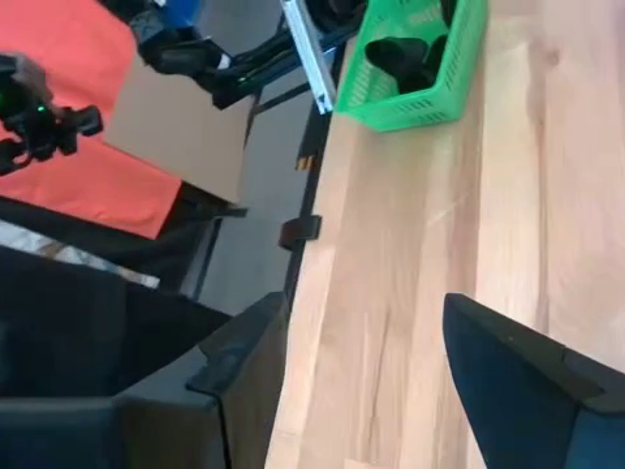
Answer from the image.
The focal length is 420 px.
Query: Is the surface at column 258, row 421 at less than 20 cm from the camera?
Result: yes
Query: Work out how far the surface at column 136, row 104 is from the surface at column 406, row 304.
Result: 209.4 cm
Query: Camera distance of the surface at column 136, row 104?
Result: 207.5 cm
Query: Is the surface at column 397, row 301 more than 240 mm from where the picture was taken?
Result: yes
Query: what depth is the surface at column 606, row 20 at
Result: 30.1 cm
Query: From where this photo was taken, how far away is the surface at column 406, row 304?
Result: 32.6 cm
